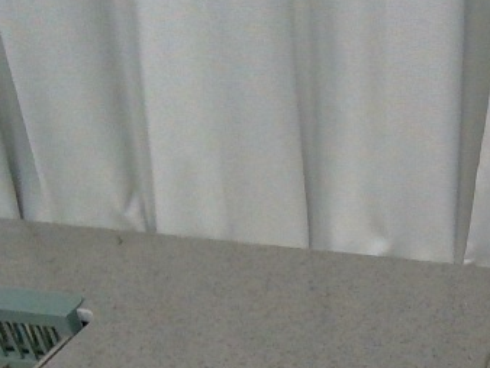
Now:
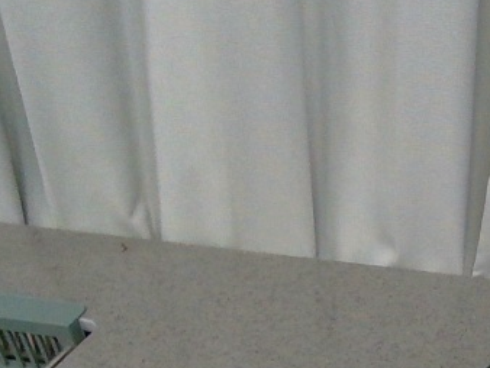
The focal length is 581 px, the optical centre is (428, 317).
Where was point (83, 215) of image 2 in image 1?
[79, 209]
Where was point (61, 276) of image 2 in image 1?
[58, 268]
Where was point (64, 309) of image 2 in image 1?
[62, 300]
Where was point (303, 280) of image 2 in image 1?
[297, 270]
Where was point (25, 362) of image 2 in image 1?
[24, 354]
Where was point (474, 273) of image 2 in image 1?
[465, 261]
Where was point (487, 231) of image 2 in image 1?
[477, 219]
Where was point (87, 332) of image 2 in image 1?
[85, 322]
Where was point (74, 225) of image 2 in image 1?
[70, 219]
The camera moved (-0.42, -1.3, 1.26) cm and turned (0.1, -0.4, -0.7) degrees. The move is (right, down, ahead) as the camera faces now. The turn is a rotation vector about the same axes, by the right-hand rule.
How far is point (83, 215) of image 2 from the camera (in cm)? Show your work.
In image 1: (79, 209)
Lens distortion: small
Without the rotation = (79, 209) rotated by (-0.1, 0.4, 0.7) degrees = (86, 206)
Parallax in y = 206 − 215 = -9 px, too small to triangulate
Depth ≈ 72.8 cm
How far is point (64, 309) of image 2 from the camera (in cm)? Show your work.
In image 1: (62, 300)
Lens distortion: small
Without the rotation = (62, 300) rotated by (-0.1, 0.4, 0.7) degrees = (68, 297)
Parallax in y = 297 − 309 = -12 px
Pixels from centre = 297 − 317 = -20 px
Depth = (focal length × move down − pixels from centre × move ahead) ÷ parallax = (581 × (-1.3) − (-20) × 1.26) ÷ (-12) = (-755.3 − (-25.2)) ÷ (-12) = -730.1 ÷ (-12) = 60.8 cm
